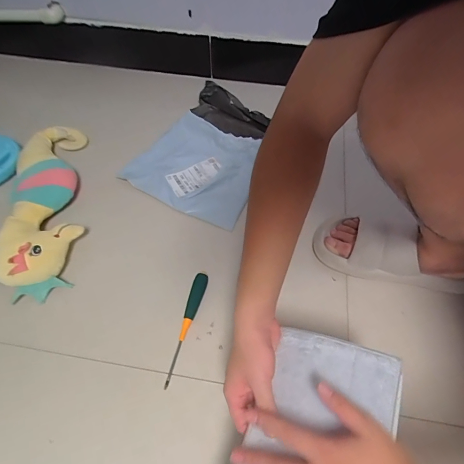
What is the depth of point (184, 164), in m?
0.74
